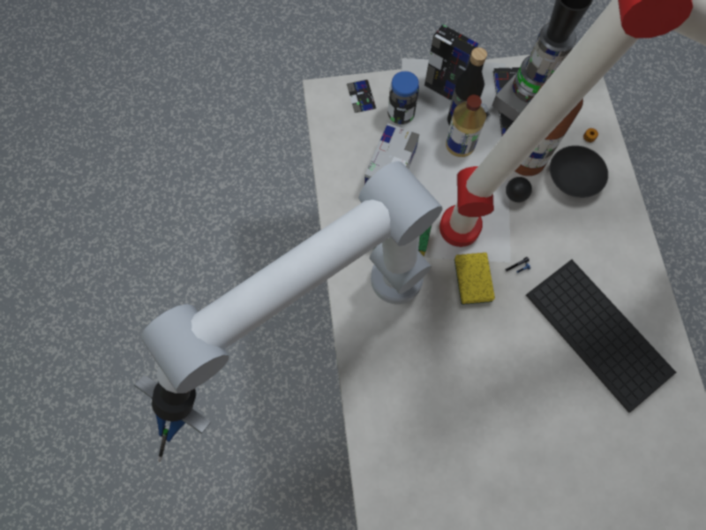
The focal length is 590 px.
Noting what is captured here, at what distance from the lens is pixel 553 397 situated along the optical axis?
116.5 centimetres

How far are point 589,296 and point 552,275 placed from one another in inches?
3.37

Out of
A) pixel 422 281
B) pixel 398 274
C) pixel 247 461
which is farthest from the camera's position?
pixel 247 461

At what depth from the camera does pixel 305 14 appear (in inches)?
93.51

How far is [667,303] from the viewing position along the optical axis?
4.027 feet

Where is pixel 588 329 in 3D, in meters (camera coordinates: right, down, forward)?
(0.480, 0.132, 1.194)

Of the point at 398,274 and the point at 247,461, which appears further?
the point at 247,461

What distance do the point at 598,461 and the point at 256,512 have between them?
1.061 metres

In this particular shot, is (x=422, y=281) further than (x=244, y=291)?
Yes

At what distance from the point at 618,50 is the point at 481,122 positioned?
21.25 inches

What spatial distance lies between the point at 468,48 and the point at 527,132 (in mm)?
439

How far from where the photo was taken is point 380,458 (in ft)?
3.701

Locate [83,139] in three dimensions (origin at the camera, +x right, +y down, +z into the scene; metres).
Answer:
(-1.008, -0.470, 2.189)

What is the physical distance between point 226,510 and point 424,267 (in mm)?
1117

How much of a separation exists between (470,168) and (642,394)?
22.00 inches

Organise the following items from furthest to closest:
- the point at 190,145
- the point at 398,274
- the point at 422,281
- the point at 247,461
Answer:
1. the point at 190,145
2. the point at 247,461
3. the point at 422,281
4. the point at 398,274

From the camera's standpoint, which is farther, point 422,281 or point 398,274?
point 422,281

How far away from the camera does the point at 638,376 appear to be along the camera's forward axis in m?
1.161

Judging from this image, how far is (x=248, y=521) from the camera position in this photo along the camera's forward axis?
69.12 inches

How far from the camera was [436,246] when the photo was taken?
1.271 m

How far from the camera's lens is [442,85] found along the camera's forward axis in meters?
1.362

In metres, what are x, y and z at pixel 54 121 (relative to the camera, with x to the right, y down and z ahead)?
(-1.130, -0.542, 2.215)

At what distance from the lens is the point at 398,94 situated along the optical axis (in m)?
1.264
